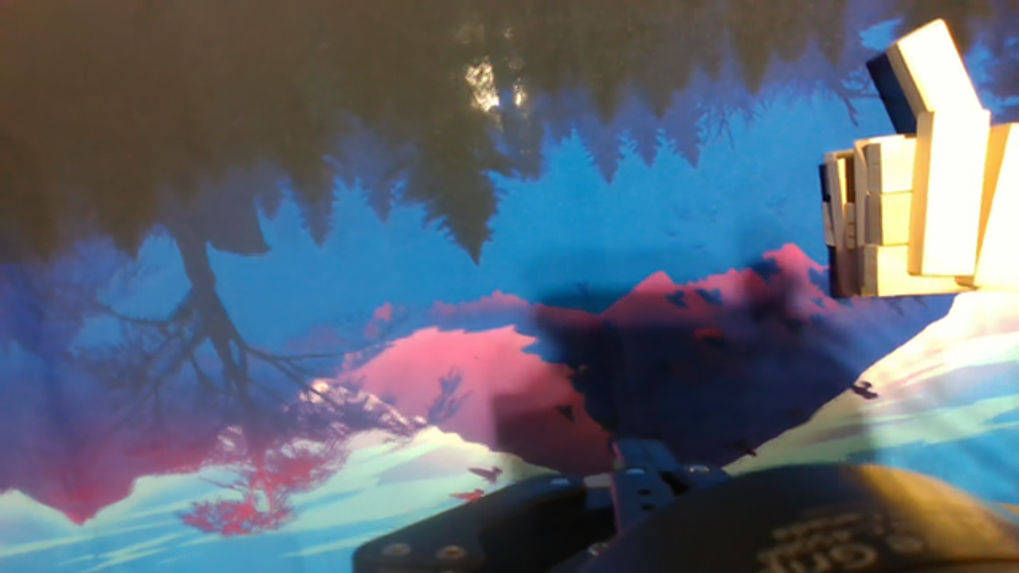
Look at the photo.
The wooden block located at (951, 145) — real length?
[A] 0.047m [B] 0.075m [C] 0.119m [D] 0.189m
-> B
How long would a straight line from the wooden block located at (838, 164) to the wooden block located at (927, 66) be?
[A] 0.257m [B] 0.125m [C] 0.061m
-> C
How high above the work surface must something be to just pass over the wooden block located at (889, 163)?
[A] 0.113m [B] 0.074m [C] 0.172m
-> B
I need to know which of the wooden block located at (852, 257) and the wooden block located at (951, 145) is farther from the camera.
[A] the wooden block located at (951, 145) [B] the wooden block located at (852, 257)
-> B
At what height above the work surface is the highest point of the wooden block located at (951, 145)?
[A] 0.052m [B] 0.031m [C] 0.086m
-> C
